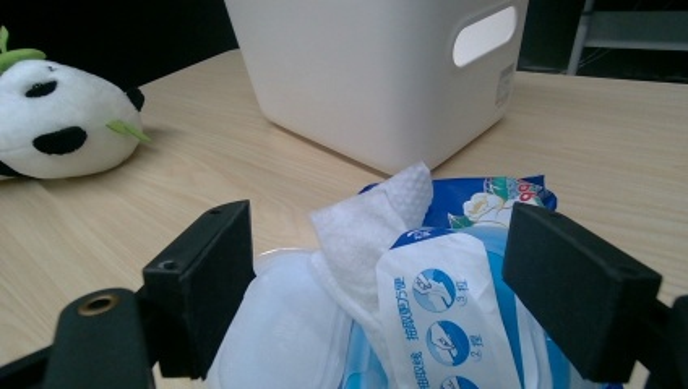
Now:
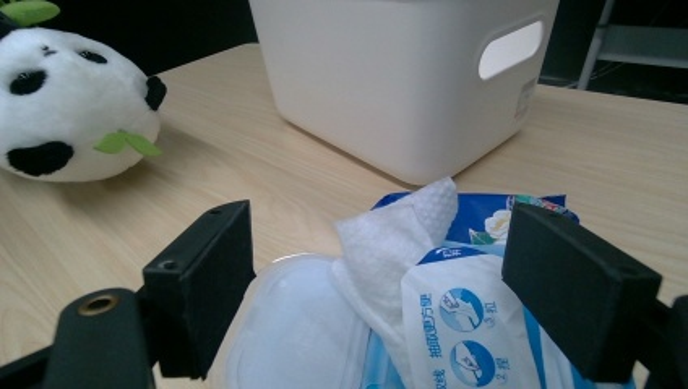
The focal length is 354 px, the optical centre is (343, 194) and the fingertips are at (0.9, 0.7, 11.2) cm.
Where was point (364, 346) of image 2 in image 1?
[346, 336]
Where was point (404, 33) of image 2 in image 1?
[376, 24]
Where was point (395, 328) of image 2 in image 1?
[373, 314]
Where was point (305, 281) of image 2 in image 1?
[287, 275]
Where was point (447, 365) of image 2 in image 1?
[423, 347]
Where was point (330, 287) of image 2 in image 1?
[311, 280]
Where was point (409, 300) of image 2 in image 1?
[384, 285]
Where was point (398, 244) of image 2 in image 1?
[373, 231]
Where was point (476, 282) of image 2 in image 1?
[447, 262]
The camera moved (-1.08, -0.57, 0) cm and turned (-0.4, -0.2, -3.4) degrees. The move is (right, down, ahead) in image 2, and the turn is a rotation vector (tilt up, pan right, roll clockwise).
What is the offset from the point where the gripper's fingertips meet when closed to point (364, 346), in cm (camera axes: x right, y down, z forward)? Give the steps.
In image 1: (346, 336)
Lens distortion: small
With the camera's turn undone = (346, 336) rotated by (0.4, 0.2, 3.4) degrees = (339, 333)
Shift in x = 339 - 364 = -25 px
Pixels from centre = 339 - 343 = -4 px
Depth = (focal length * move right - pixels from centre * move ahead) / shift = (354 * (-1.08) - (-4) * 0) / (-25) = (-382.32 - 0) / (-25) = -382.32 / (-25) = 15.3 cm
Right of the camera = (x - centre x) * depth / focal length = (364 - 343) * 15.3 / 354 = 0.9 cm
Down from the camera = (y - centre y) * depth / focal length = (346 - 194) * 15.3 / 354 = 6.6 cm
From the fingertips = (right, down, depth) - fingertips = (0.9, 6.6, 15.3) - (0.9, 0.7, 11.2) = (0.0, 5.9, 4.1) cm
Between the fingers? no
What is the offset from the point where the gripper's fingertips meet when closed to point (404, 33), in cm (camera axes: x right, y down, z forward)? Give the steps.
In image 1: (376, 24)
Lens distortion: small
With the camera's turn undone = (376, 24) rotated by (0.4, 0.2, 3.4) degrees = (387, 23)
Shift in x = 387 - 404 = -17 px
Pixels from centre = 387 - 343 = 44 px
Depth = (focal length * move right - pixels from centre * move ahead) / shift = (354 * (-1.08) - 44 * 0) / (-17) = (-382.32 - 0) / (-17) = -382.32 / (-17) = 22.5 cm
Right of the camera = (x - centre x) * depth / focal length = (404 - 343) * 22.5 / 354 = 3.9 cm
Down from the camera = (y - centre y) * depth / focal length = (33 - 194) * 22.5 / 354 = -10.2 cm
From the fingertips = (right, down, depth) - fingertips = (3.9, -10.2, 22.5) - (0.9, 0.7, 11.2) = (3.0, -10.9, 11.3) cm
Between the fingers? no
